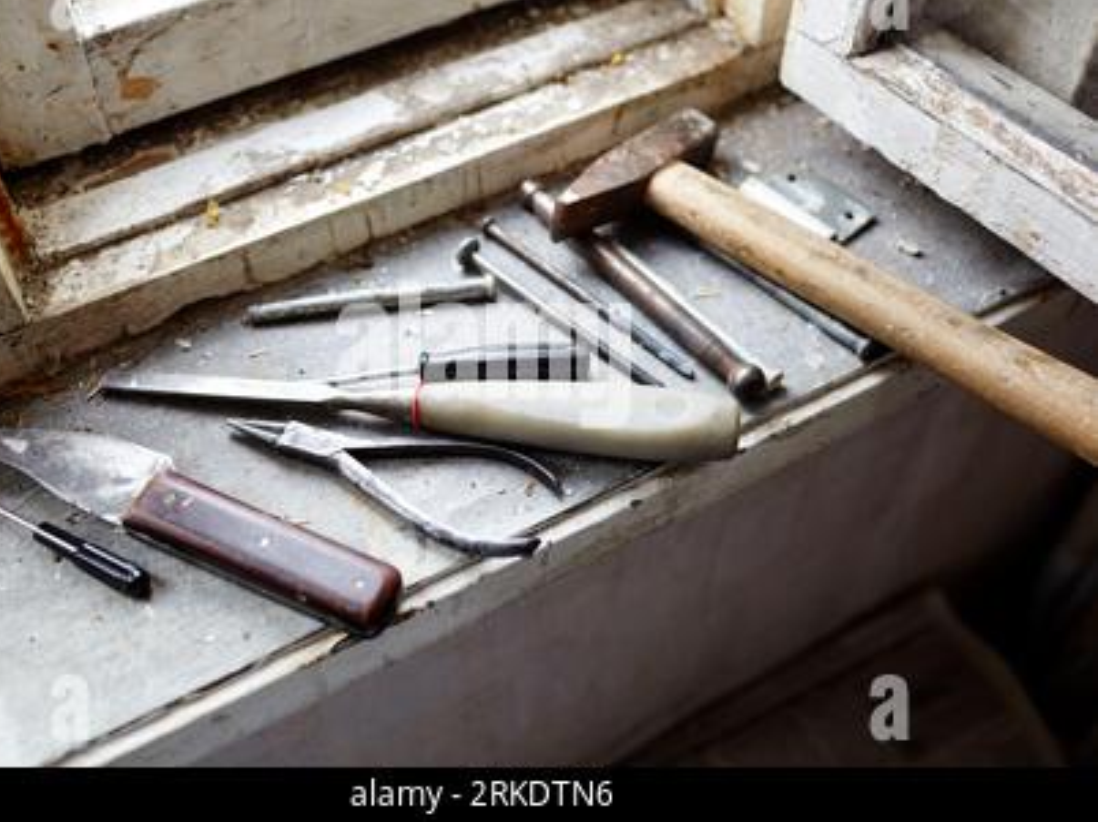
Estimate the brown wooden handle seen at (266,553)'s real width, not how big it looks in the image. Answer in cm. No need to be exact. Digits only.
3
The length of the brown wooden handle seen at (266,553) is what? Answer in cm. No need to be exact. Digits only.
12
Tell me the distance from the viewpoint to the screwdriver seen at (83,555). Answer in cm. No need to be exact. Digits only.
75
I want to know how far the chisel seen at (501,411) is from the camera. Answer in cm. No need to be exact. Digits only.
77
